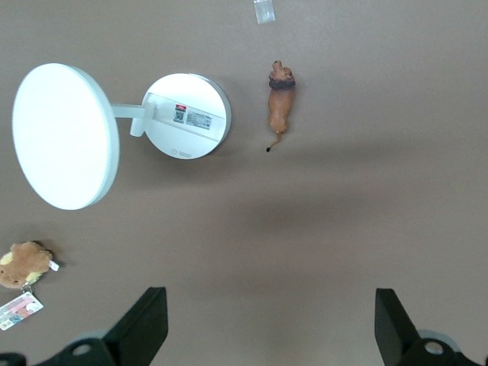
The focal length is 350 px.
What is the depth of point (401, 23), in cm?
48.4
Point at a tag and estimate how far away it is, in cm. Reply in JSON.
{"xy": [25, 305], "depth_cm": 58.8}
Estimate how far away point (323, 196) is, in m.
0.544
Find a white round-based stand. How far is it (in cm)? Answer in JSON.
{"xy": [66, 136], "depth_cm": 27.6}
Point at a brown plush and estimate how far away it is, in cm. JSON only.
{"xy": [27, 261], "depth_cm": 54.3}
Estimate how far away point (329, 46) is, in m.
0.492
